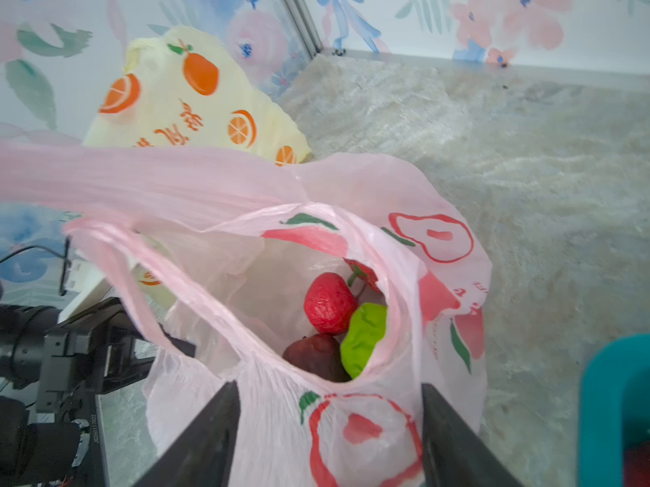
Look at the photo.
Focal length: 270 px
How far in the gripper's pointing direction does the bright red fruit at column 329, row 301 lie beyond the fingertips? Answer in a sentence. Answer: Looking down the gripper's axis, the fingertips are behind the bright red fruit at column 329, row 301 by 150 millimetres.
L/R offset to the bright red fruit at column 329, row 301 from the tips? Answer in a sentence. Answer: The lateral move that lines the hand up with the bright red fruit at column 329, row 301 is 6 millimetres to the left.
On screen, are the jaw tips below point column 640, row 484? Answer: No.
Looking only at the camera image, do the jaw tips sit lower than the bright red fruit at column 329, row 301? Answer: Yes.
